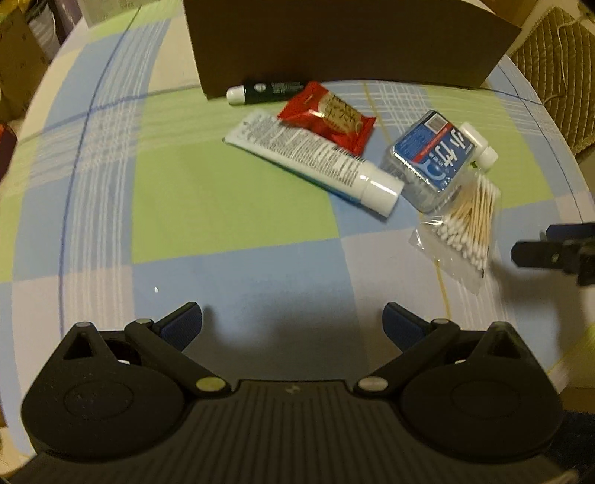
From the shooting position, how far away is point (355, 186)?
0.177 metres

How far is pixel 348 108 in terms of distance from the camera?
196 mm

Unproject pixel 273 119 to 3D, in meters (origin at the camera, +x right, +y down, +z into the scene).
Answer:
(-0.016, -0.096, 0.211)

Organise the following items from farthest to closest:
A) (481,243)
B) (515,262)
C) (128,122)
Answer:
(128,122), (481,243), (515,262)

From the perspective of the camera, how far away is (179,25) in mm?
261

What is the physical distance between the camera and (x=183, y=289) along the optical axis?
0.169 meters

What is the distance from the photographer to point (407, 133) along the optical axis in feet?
0.624

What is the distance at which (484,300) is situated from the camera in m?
0.180

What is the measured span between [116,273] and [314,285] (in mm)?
141

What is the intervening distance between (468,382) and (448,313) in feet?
0.469

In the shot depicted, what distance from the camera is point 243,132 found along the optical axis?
20.9cm

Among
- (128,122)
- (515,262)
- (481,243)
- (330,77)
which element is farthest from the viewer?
(330,77)

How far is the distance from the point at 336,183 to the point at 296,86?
0.112m

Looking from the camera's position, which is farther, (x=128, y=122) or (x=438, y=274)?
(x=128, y=122)

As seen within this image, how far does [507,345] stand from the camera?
0.069 meters

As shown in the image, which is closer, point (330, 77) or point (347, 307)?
point (347, 307)

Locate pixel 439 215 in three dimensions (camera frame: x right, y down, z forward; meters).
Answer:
(0.111, -0.016, 0.188)

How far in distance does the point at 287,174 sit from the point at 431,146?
114 millimetres

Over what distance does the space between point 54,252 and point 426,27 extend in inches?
14.81

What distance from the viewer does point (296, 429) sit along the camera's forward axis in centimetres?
4.6

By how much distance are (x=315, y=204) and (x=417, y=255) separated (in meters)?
0.084

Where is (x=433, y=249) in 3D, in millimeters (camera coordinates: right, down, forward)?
(105, 9, 188)

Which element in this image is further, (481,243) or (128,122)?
(128,122)
